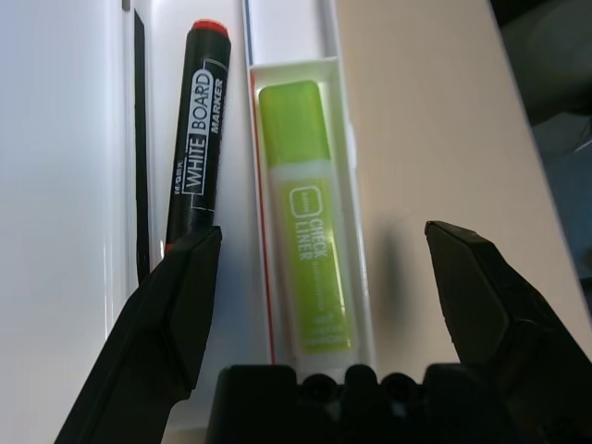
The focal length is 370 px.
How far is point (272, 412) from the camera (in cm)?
5.9
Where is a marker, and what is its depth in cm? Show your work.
Pixel: (191, 203)
Endpoints: (177, 134), (220, 138)
Size in the image = sqrt((220 - 177)**2 + (138 - 134)**2) = 43 px
Real size ~ 1.7 cm
Depth = focal length * real size / size in the image = 370 * 1.7 / 43 = 14.6 cm
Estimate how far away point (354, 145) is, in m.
0.159
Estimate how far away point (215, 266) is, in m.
0.118
